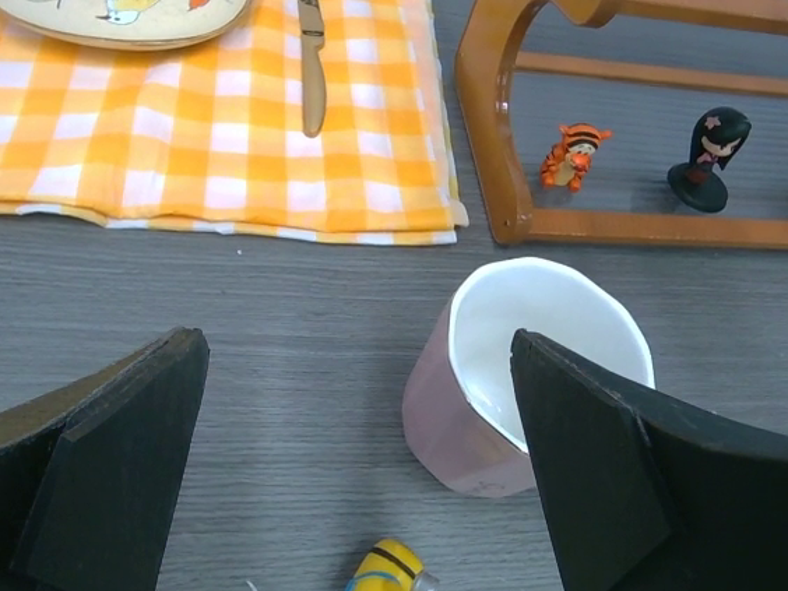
[request] Which one's nearer to the gripper jaws — the mug near x=463, y=431 or the yellow toy near x=391, y=583?
[reply] The mug.
